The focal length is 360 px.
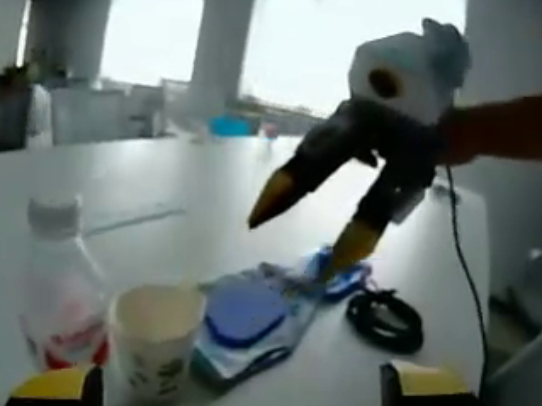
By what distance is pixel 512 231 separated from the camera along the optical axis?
78.46 inches

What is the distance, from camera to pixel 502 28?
5.959 ft

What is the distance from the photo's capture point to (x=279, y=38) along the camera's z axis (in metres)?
2.774

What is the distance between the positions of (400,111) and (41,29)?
621.9 cm

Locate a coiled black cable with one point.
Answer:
(388,315)

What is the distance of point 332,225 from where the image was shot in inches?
29.85

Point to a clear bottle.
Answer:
[62,294]

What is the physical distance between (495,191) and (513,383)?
6.976 feet

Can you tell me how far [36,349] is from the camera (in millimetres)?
172

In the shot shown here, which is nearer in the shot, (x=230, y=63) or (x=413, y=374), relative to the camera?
(x=413, y=374)

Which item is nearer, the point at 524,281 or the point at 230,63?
the point at 524,281

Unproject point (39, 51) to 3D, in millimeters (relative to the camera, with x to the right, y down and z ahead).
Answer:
(-3577, -2462, 4476)

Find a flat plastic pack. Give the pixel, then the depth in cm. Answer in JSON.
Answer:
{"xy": [245, 321], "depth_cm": 37.3}

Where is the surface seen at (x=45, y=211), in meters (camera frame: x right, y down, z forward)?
(-0.116, 0.004, 0.160)

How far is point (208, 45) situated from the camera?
121.68 inches

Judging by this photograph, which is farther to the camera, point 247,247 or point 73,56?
point 73,56

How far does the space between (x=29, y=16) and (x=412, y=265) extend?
632.6 cm

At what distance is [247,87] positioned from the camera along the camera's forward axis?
9.878ft

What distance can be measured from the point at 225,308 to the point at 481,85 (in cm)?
232.3

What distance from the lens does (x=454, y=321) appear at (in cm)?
46.6

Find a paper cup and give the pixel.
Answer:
[157,335]
